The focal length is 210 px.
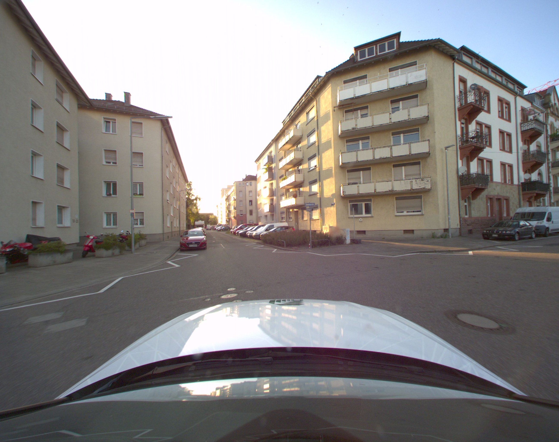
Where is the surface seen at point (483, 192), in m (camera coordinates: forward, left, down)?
(20.05, -19.19, -2.58)

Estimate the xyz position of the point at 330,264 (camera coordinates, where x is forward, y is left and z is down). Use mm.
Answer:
(7643, -1738, 1616)

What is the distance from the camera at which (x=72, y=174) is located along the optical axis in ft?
51.5

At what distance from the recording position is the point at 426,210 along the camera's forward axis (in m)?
17.2

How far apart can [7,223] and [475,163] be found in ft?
108

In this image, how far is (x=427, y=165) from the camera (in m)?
17.2

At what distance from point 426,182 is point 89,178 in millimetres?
30121

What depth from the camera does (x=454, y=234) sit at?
58.1 ft

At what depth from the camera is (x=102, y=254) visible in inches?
440

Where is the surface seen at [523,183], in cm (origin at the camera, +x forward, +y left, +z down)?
(2363, -2710, -409)

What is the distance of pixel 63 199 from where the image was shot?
14.3 meters

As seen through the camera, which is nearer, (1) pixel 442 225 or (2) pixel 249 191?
(1) pixel 442 225

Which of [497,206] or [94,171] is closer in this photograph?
[94,171]

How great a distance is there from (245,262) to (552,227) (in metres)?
24.6

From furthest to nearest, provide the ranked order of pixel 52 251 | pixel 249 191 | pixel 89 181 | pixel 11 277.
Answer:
pixel 249 191 → pixel 89 181 → pixel 52 251 → pixel 11 277

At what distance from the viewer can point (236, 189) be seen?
76003mm

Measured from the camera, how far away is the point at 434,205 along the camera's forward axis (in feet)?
55.8

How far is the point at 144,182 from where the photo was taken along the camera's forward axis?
21887 mm

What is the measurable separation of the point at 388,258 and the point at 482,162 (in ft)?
66.9

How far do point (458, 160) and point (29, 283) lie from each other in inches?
1059

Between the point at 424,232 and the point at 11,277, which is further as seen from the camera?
the point at 424,232

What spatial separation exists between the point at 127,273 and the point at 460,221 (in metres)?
23.6

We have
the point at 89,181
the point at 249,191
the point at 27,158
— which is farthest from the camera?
the point at 249,191
